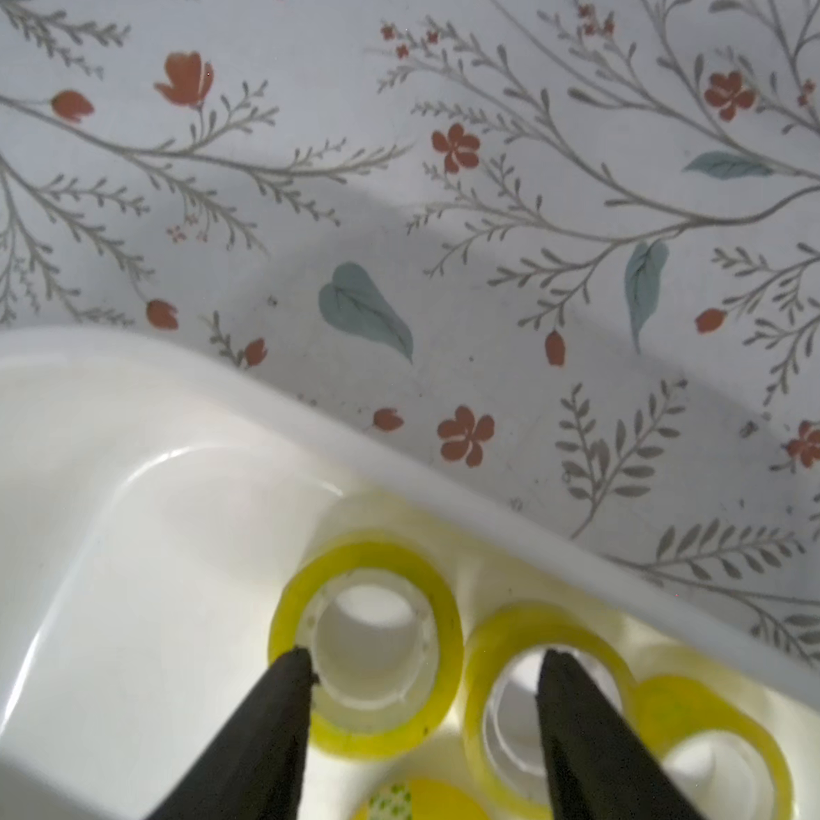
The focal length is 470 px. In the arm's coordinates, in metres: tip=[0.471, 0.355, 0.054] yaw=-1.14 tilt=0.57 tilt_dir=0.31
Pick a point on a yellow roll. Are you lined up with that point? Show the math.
Yellow roll: pixel (378, 706)
Spot straight below the gripper: (427, 636)
Gap right in the image ≈ -0.012 m
Gap up in the image ≈ -0.017 m
Image right, in the arm's axes = (cos(yaw), sin(yaw)) = (cos(-1.14), sin(-1.14)) = (0.418, -0.909)
Image up, in the arm's axes = (-sin(yaw), cos(yaw)) = (0.909, 0.418)
Move = gap right × image right + gap up × image up = -0.012 × (0.418, -0.909) + (-0.017) × (0.909, 0.418) = (-0.020, 0.004) m
Target = tip + move = (0.471, 0.355) + (-0.020, 0.004) = (0.451, 0.359) m
Length of the move = √((-0.020)² + 0.004²) = 0.02040 m
Lined up (within 0.02 m)? 0.02040 ≥ 0.02, so no
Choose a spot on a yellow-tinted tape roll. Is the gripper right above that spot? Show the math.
Yellow-tinted tape roll: pixel (374, 559)
Spot straight below the gripper: (427, 636)
Gap right in the image ≈ -0.014 m
Gap up in the image ≈ 0.017 m
Image right, in the arm's axes = (cos(yaw), sin(yaw)) = (cos(-1.14), sin(-1.14)) = (0.418, -0.909)
Image up, in the arm's axes = (-sin(yaw), cos(yaw)) = (0.909, 0.418)
Move = gap right × image right + gap up × image up = -0.014 × (0.418, -0.909) + 0.017 × (0.909, 0.418) = (0.010, 0.020) m
Target = tip + move = (0.471, 0.355) + (0.010, 0.020) = (0.481, 0.375) m
Length of the move = √(0.010² + 0.020²) = 0.022 m
Lined up (within 0.02 m)? 0.022 ≥ 0.02, so no
